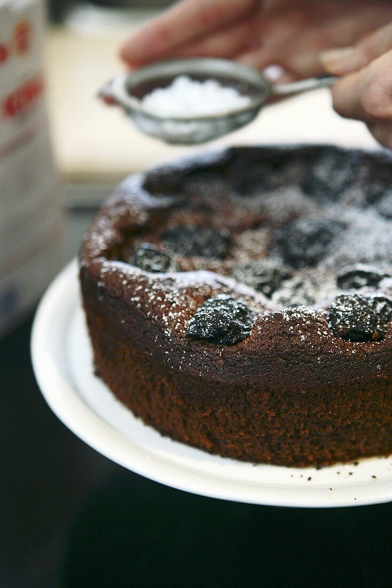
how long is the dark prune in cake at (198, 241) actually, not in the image Approximately 36 millimetres.
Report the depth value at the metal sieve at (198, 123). Approximately 496 millimetres.
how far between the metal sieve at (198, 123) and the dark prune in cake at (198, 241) Approximately 60 millimetres.
